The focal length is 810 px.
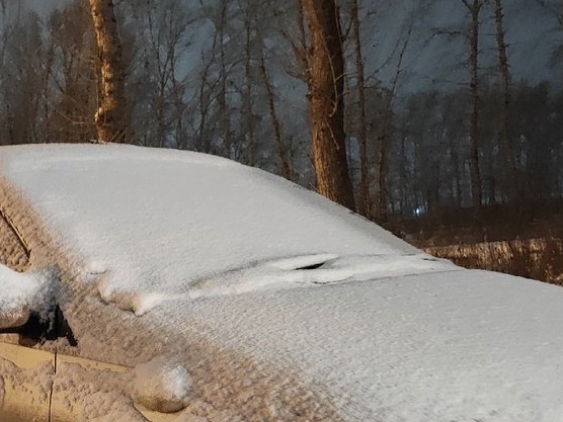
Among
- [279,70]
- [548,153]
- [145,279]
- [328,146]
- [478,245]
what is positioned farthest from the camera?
[548,153]

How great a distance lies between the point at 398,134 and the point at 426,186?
14853 mm

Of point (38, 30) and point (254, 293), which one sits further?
point (38, 30)

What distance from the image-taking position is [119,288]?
6.97 feet

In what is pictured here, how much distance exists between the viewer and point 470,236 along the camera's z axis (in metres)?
27.7

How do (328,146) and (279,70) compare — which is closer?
(328,146)

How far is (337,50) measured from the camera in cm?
849

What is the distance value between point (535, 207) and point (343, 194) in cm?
2452

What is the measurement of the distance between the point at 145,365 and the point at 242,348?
0.24m

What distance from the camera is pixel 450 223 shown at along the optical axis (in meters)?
34.1

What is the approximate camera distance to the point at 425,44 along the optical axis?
1116 inches

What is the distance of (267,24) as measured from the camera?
1313 inches

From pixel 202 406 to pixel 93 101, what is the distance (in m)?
17.2

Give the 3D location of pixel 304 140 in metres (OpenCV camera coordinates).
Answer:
(0.99, -3.38, 40.84)

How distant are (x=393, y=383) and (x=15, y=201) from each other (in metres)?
1.38

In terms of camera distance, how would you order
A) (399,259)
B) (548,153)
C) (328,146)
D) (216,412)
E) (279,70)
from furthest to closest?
(548,153), (279,70), (328,146), (399,259), (216,412)

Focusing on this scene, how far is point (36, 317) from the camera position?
2.12m

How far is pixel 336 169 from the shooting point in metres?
8.63

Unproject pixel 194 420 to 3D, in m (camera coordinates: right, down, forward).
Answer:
(-0.19, 0.46, 1.75)

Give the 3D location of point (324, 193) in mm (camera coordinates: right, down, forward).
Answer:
(437, -170, 8968)

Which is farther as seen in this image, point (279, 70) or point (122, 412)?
point (279, 70)

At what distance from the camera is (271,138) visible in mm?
44418

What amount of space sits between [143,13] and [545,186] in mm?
46014
